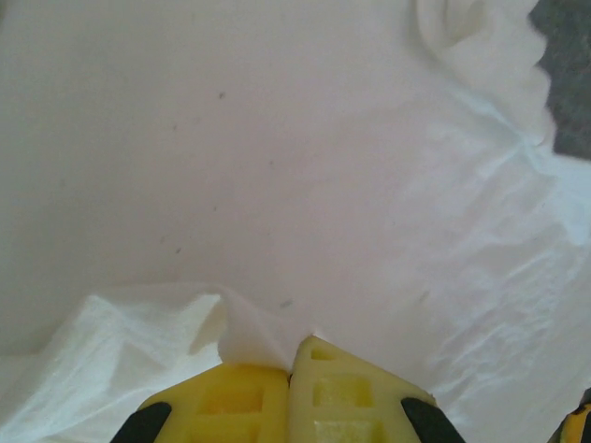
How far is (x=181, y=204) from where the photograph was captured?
0.452 ft

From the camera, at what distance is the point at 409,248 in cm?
20.5

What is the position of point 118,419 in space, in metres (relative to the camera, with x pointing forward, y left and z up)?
(0.156, 0.076, -0.085)

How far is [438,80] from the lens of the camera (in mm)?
170

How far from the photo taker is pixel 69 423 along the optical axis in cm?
14.3

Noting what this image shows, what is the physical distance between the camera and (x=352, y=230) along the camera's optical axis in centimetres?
18.1

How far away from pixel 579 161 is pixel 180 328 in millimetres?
273

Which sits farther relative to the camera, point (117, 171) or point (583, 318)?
point (583, 318)

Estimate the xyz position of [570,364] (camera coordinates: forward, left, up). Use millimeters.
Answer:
(391, -292, -151)

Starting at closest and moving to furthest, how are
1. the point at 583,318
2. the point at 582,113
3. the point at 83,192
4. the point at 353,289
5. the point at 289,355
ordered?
the point at 289,355
the point at 83,192
the point at 353,289
the point at 582,113
the point at 583,318

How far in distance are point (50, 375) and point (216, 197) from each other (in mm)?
88

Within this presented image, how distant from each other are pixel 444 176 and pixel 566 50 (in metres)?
0.10

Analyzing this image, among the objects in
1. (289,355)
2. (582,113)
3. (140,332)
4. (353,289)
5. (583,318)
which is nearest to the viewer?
(289,355)

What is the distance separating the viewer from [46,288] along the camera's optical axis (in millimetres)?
127

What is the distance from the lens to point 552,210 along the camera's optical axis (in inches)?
10.16

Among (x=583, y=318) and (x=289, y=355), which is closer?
(x=289, y=355)

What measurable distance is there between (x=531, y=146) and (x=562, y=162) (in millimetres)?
41

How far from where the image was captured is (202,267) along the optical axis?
152 millimetres

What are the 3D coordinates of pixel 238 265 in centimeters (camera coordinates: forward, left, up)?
(15.9, 2.5, -1.9)

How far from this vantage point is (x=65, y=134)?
113 millimetres

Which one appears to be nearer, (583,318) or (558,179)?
(558,179)

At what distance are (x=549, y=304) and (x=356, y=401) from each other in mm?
317

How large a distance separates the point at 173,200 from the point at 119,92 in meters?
0.04
